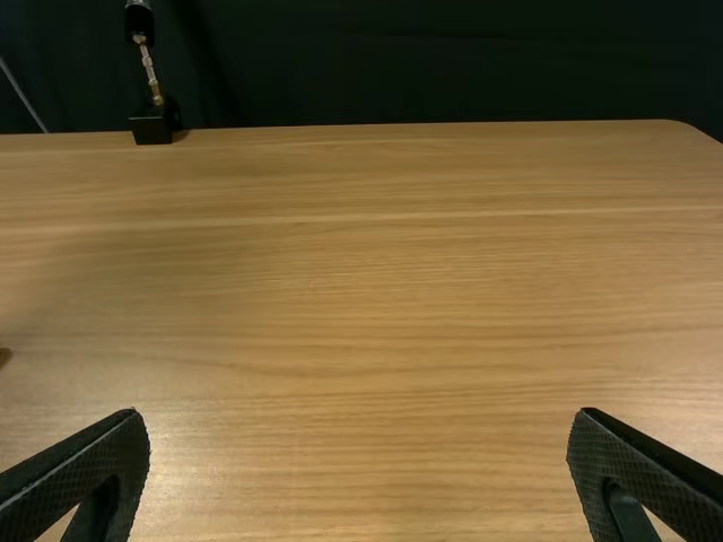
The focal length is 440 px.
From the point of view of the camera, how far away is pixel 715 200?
43.8cm

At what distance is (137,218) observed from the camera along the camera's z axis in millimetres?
417

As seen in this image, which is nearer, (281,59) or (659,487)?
(659,487)

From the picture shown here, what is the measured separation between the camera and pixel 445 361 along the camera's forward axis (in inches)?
11.03

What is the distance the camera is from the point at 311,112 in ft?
2.17

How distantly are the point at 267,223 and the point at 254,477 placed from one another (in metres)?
0.24

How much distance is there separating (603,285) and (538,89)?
40.8cm

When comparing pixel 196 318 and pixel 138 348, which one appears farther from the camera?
pixel 196 318

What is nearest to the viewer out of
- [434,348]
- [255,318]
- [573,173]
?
[434,348]

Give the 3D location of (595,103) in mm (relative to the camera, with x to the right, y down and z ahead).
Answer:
(354, -250, 637)

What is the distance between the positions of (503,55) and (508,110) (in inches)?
3.05

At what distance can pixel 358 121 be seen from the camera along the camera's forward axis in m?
0.67

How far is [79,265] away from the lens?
0.36 m

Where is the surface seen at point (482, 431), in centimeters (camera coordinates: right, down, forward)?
(7.1, 8.8, 24.2)

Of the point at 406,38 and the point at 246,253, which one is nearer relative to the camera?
the point at 246,253

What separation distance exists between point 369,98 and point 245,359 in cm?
49.1

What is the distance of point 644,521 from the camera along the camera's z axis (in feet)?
0.26

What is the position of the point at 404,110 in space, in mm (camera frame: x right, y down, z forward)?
(76, -245, 656)

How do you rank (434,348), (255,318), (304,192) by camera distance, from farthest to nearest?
(304,192) > (255,318) > (434,348)

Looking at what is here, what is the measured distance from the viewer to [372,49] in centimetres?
60.7

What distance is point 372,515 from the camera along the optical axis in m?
0.21

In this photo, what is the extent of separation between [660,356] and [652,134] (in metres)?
0.42

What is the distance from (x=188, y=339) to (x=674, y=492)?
283 mm
